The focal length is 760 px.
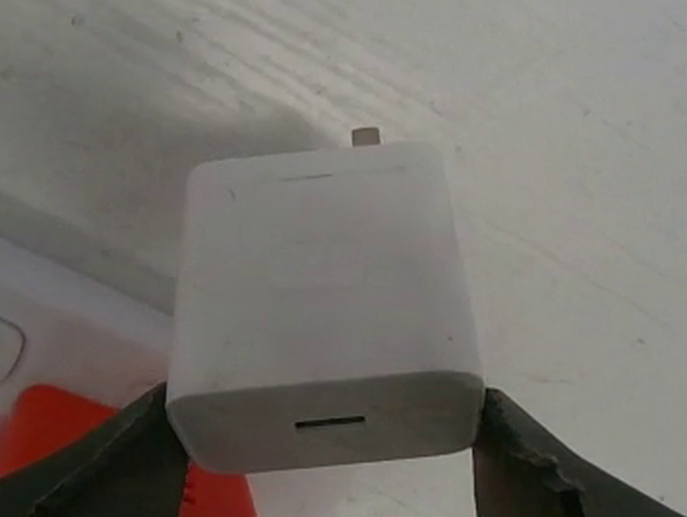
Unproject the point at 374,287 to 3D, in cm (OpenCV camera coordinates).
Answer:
(0.5, 0.5, 13.2)

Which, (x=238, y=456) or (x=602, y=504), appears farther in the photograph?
(x=238, y=456)

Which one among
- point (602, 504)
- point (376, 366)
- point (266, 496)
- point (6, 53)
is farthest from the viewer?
point (266, 496)

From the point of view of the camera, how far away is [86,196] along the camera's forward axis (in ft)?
0.66

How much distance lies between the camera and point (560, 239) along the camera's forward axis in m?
0.24

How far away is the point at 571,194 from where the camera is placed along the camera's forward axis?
243 millimetres

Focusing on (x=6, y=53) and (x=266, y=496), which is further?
(x=266, y=496)

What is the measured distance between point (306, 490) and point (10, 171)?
130mm

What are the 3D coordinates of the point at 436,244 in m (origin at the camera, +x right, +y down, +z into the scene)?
(0.017, -0.002, 0.137)

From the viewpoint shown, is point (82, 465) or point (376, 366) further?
point (376, 366)

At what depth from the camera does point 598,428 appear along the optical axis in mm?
269

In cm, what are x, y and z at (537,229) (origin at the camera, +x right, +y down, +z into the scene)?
(6.2, -0.9, 24.2)

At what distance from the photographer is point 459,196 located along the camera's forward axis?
0.761ft

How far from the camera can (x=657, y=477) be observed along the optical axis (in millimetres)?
283

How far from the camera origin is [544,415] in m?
0.26

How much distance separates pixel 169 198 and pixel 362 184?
0.258 feet

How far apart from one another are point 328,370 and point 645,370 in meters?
0.18

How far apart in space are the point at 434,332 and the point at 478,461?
0.090 ft

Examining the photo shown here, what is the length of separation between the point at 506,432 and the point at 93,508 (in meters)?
0.06

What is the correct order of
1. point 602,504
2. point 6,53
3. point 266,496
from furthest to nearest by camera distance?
point 266,496, point 6,53, point 602,504

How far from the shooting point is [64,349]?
0.682 feet

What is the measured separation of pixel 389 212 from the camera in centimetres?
14.3

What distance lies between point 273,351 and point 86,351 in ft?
0.34
